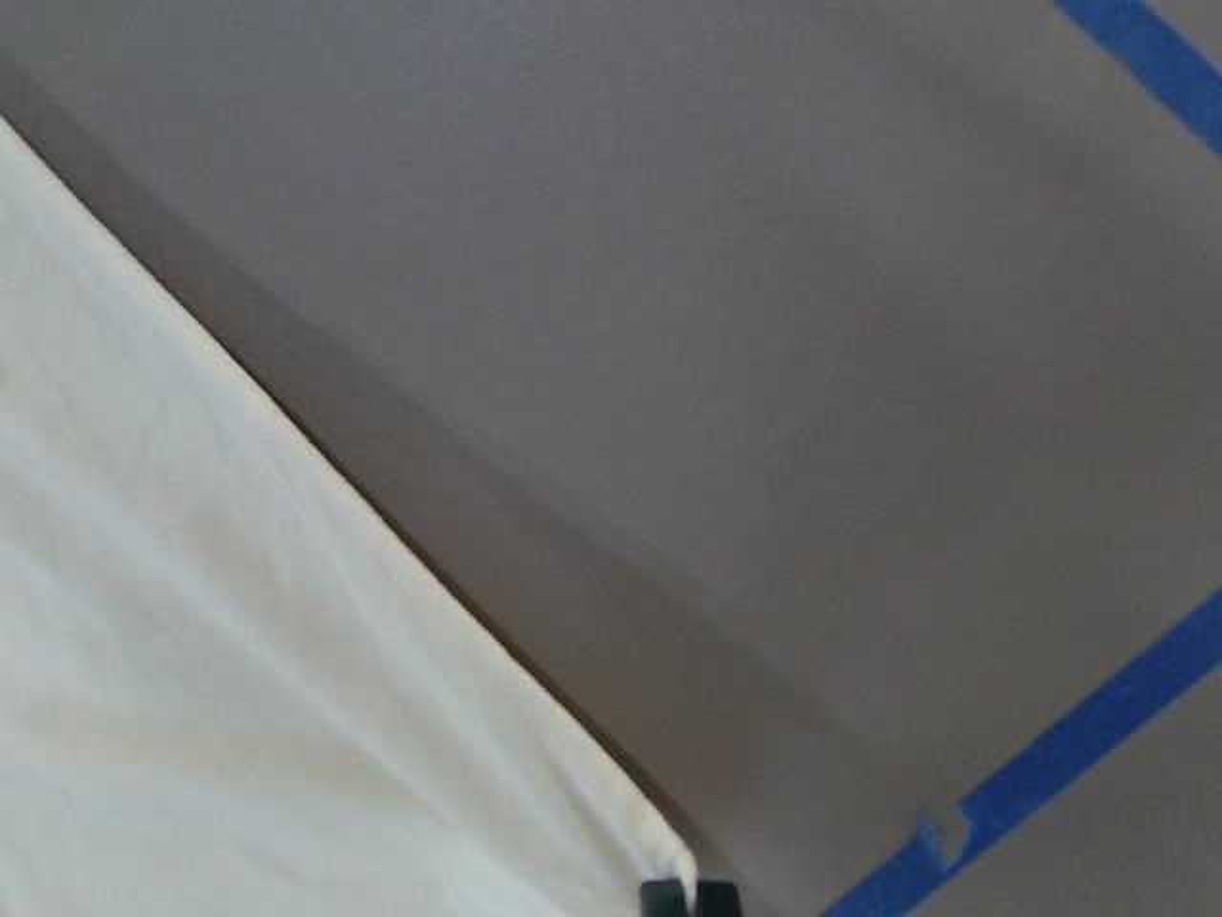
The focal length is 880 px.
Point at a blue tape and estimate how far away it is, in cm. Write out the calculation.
Pixel: (1186, 654)
Opposite edges: (1021, 752), (1055, 796)
Size in pixels = √((1055 − 1021)² + (796 − 752)²) = 56 px
True size ≈ 1.0 cm
Distance from the camera = focal length × true size ÷ size in pixels = 880 × 1.0 ÷ 56 = 15.7 cm
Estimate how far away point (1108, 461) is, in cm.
16.3
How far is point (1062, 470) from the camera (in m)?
0.165
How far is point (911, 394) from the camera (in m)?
0.170
